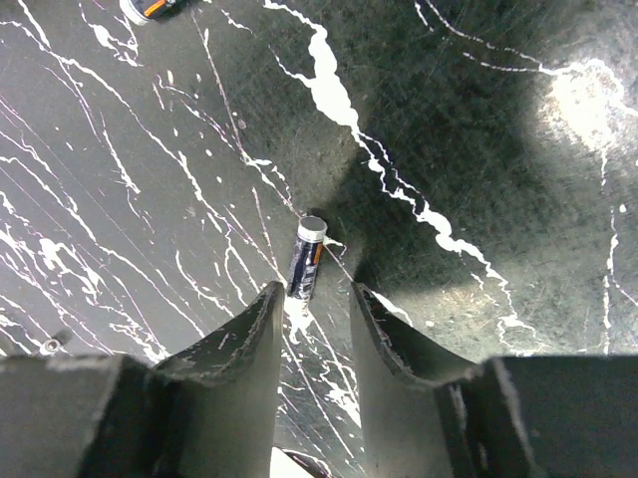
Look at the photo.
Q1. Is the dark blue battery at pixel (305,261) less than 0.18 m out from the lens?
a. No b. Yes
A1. b.

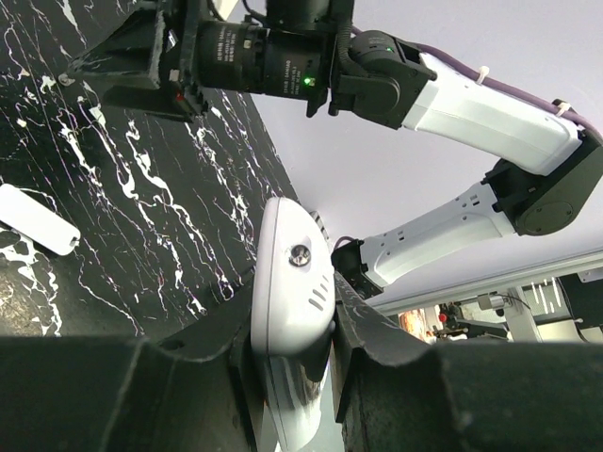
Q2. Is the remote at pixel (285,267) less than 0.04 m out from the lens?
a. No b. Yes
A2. a.

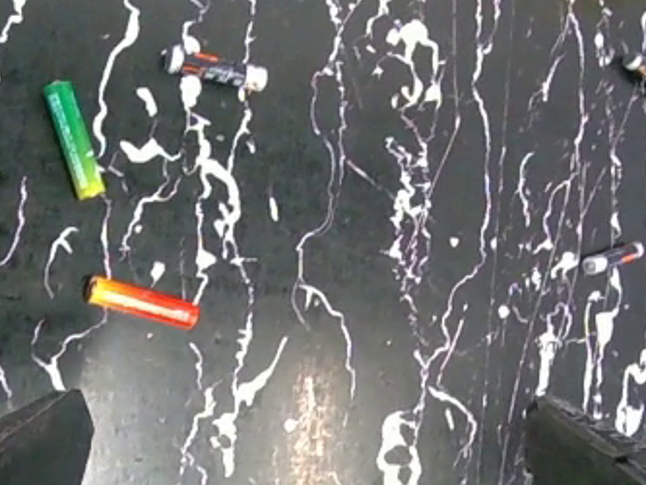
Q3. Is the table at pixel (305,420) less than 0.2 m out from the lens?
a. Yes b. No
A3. b.

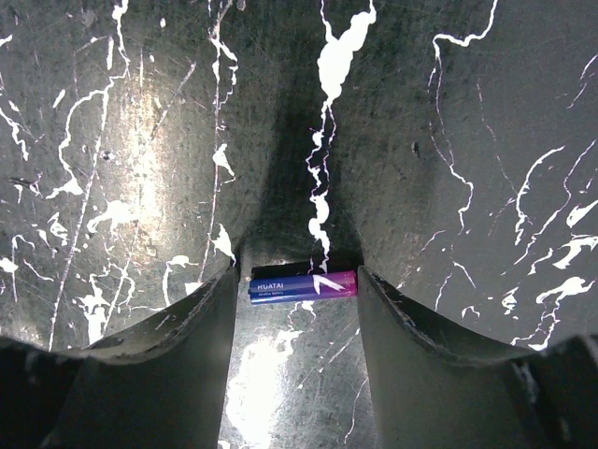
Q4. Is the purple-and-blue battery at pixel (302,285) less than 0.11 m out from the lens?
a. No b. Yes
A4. a.

